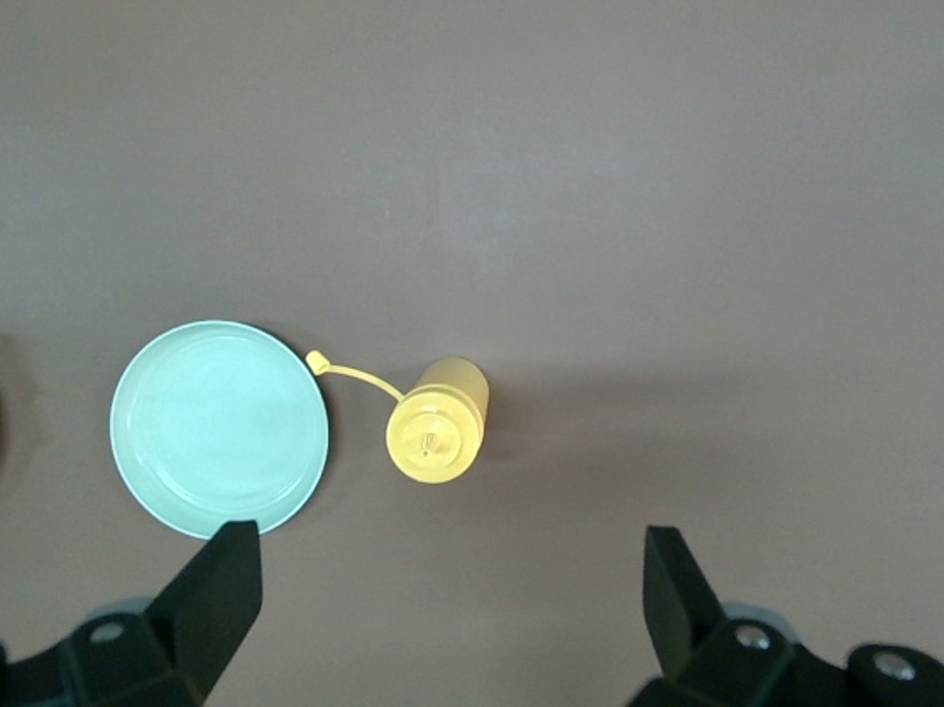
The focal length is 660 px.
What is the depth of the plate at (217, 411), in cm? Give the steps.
True size ≈ 19.6 cm
Edge pixels: (110, 429), (327, 429)
Size in pixels = 327 − 110 = 217 px
Depth = focal length × true size ÷ size in pixels = 660 × 19.6 ÷ 217 = 59.6 cm
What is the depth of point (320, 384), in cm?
59.7
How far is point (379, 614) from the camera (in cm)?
60.8
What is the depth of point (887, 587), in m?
0.588
